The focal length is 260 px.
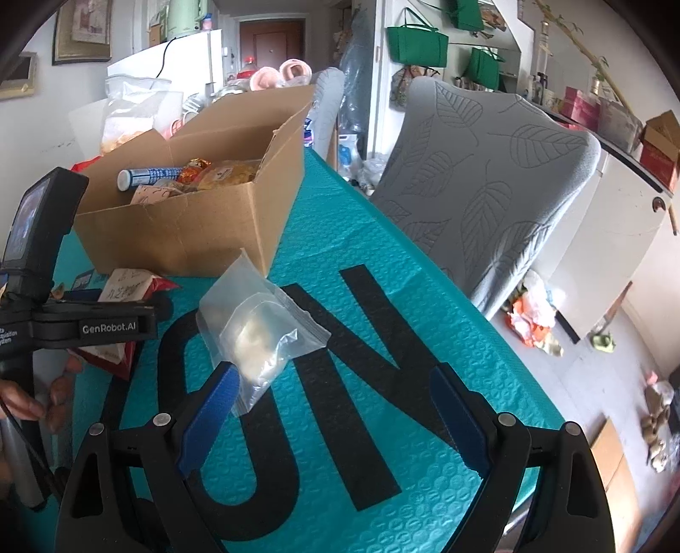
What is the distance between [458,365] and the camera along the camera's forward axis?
154 mm

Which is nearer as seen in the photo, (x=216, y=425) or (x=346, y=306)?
(x=216, y=425)

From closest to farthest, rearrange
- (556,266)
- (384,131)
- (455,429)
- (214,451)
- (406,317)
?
(455,429)
(214,451)
(406,317)
(556,266)
(384,131)

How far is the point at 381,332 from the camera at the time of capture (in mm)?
182

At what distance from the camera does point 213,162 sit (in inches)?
13.83

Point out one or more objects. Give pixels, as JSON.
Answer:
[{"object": "clear zip bag", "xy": [259, 332]}]

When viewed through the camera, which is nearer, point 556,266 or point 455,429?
point 455,429

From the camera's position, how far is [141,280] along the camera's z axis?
172 mm

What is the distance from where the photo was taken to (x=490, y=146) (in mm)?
332

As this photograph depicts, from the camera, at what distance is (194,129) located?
0.324m

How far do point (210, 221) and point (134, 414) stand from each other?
15.3cm

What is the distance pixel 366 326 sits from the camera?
0.187 m

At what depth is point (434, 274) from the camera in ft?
0.724

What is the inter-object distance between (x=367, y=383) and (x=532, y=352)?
4.227ft

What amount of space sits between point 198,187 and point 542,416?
0.432 meters

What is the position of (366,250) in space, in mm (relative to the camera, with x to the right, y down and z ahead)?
(30, -38, 247)

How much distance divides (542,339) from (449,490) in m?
1.338

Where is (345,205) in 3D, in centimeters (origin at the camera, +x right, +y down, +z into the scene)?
(1.3, -10.4, 30.8)
